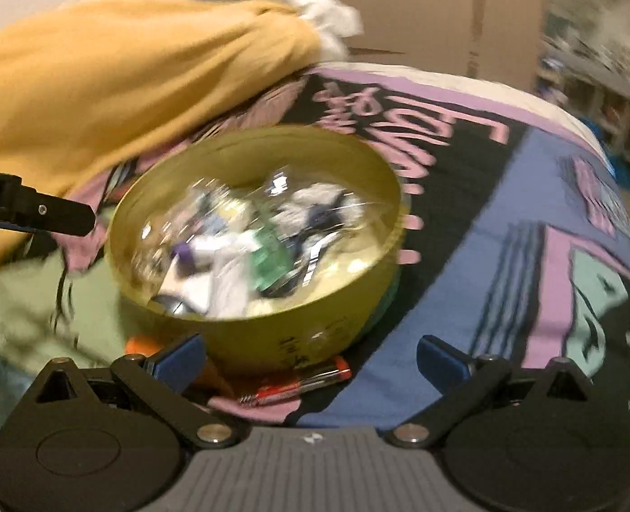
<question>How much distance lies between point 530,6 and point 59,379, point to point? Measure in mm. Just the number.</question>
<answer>2300</answer>
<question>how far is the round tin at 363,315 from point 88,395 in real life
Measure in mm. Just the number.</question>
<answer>202</answer>
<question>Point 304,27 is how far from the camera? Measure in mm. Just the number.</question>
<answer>716</answer>
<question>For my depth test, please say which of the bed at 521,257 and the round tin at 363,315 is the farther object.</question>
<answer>bed</answer>
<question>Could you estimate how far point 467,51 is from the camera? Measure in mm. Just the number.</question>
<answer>1617</answer>
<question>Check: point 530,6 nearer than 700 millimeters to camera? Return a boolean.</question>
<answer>False</answer>
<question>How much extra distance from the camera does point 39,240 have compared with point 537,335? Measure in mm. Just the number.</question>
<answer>124</answer>
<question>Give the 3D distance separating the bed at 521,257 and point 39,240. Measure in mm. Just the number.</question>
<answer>606</answer>
